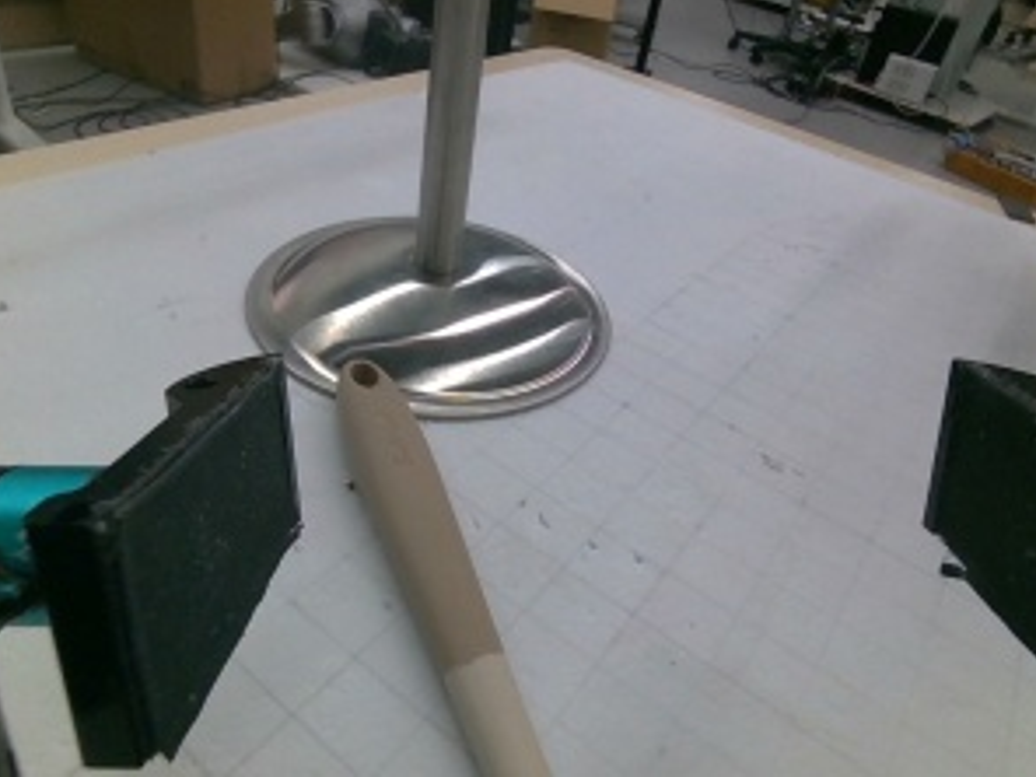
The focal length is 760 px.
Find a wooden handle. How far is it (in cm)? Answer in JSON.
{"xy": [393, 470], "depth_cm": 22.0}
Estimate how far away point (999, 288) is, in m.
0.430
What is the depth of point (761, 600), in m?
0.223
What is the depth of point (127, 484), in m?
0.062
